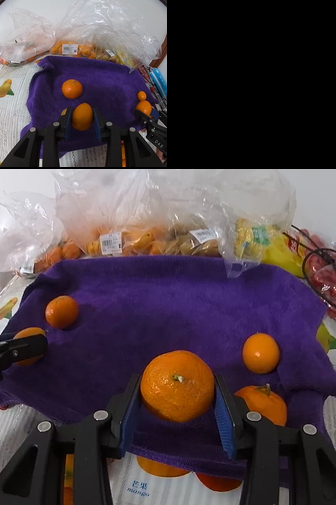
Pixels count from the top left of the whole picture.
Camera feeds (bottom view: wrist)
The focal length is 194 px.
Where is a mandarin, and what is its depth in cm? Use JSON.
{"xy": [177, 385], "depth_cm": 9.5}
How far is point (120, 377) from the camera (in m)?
0.164
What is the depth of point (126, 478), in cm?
11.0
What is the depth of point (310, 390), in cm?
10.9
